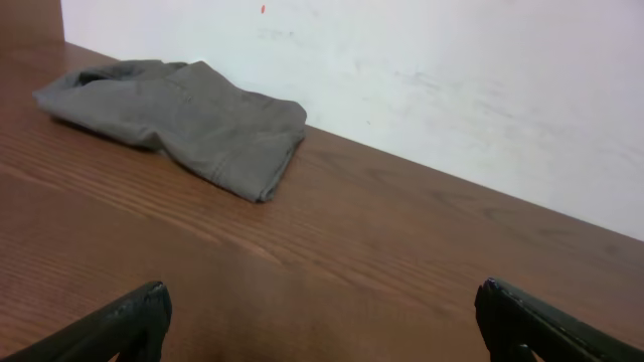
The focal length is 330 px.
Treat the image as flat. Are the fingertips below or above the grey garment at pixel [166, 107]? below
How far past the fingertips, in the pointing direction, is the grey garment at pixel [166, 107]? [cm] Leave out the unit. 35.4
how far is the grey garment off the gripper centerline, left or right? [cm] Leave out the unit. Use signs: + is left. +20.7
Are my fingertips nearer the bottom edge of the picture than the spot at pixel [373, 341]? no
